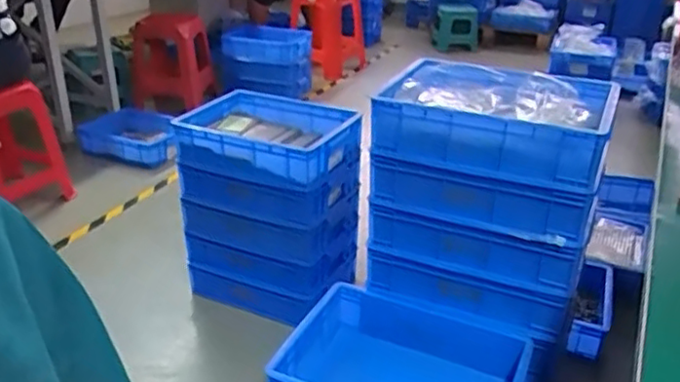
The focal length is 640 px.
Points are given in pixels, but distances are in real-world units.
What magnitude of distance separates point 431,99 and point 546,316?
0.455 meters

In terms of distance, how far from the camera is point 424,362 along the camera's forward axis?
4.225 feet

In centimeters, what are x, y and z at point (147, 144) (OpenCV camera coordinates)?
(-73.7, -17.7, 246.2)

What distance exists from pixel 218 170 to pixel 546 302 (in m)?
0.831

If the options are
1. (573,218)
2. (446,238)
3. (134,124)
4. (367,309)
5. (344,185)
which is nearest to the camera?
(573,218)

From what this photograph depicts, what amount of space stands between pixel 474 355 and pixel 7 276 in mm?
1134

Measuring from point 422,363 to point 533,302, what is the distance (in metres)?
0.264

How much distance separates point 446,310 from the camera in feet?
4.107

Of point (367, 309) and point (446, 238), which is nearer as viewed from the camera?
point (446, 238)

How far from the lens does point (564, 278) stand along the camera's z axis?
44.29 inches

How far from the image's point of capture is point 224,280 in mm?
1717

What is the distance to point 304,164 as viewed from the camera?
1488 mm

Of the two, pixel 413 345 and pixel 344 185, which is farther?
pixel 344 185

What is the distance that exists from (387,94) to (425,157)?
0.133 meters

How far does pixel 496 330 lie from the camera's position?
1.215m

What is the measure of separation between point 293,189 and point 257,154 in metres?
0.122

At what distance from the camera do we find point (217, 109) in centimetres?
182.1

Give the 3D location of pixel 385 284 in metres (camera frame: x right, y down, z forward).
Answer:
(0.091, 0.188, 1.297)

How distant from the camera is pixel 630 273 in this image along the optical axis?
1.664m

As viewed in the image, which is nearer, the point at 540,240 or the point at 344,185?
the point at 540,240

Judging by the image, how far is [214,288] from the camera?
68.11 inches

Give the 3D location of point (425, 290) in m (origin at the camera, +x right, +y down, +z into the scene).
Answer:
(0.168, 0.196, 1.264)

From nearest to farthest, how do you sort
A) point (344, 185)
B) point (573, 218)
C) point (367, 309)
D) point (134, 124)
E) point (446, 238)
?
point (573, 218) < point (446, 238) < point (367, 309) < point (344, 185) < point (134, 124)
